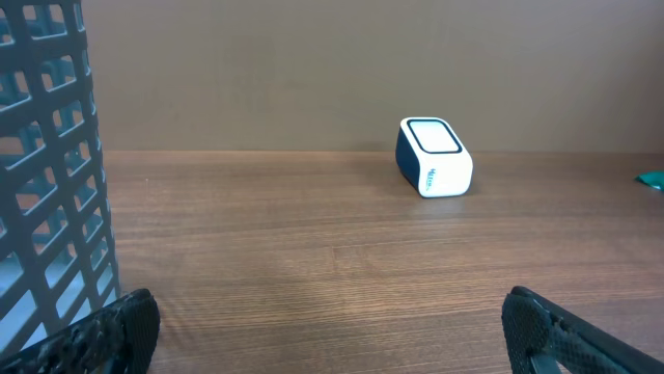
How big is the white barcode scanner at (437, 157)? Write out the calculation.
Physical span ≈ 11.6 cm
Edges: (396, 157), (470, 157)
Apparent span = 470 − 396 = 74 px
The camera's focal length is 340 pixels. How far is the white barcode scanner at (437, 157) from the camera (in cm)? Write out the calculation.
Depth = focal length × physical span ÷ apparent span = 340 × 11.6 ÷ 74 = 53.3 cm
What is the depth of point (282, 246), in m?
0.39
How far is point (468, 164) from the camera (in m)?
0.51
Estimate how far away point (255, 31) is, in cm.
52.5
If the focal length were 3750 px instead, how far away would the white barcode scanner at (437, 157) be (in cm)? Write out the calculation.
Depth = focal length × physical span ÷ apparent span = 3750 × 11.6 ÷ 74 = 587.8 cm
